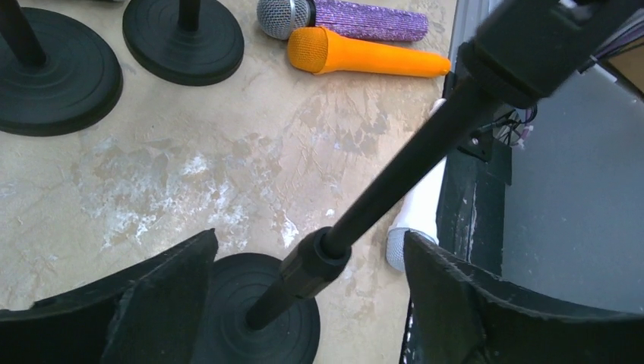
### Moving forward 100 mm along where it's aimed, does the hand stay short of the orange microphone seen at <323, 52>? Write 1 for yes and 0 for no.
1

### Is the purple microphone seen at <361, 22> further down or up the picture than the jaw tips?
up

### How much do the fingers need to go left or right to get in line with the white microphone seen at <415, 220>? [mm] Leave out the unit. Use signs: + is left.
-93

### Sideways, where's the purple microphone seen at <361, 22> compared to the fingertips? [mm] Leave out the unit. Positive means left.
-50

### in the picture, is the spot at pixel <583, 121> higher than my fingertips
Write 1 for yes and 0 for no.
1

